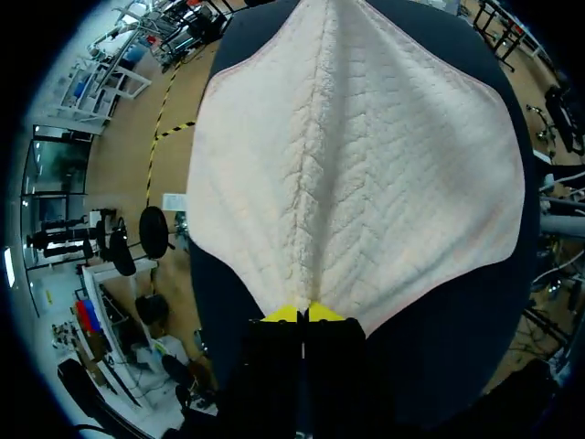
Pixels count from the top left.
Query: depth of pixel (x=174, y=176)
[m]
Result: 1.178 m.
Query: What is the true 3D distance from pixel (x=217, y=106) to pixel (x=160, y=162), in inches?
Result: 56.9 in.
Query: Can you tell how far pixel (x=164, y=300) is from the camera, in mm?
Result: 1278 mm.
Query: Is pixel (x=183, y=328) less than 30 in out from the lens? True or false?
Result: False.
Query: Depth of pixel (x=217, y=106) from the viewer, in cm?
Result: 23.6 cm.
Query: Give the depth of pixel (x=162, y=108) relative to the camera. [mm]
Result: 1203 mm.
